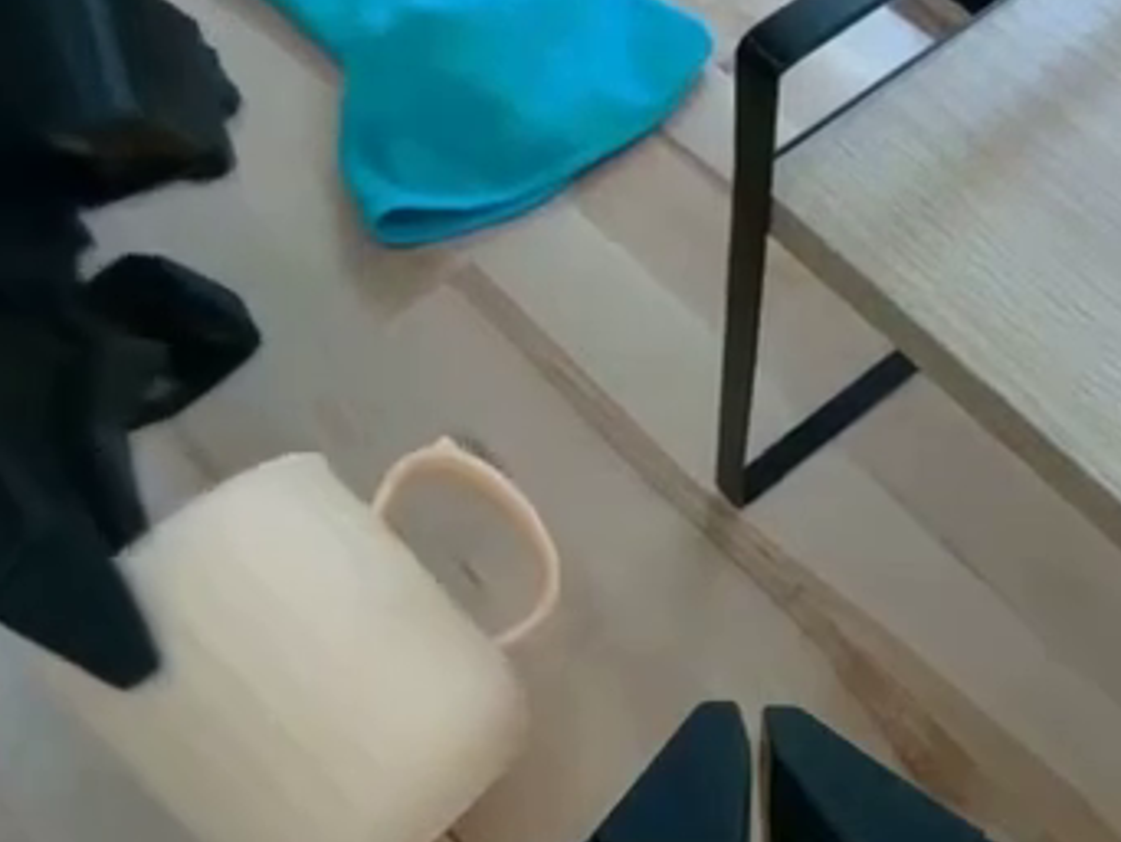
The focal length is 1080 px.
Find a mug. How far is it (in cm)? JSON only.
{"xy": [319, 732], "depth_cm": 23.5}
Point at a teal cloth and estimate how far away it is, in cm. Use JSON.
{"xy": [516, 76], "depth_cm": 39.7}
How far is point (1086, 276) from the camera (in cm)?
20.8
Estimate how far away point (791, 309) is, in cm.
38.3
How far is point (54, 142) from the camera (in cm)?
21.1
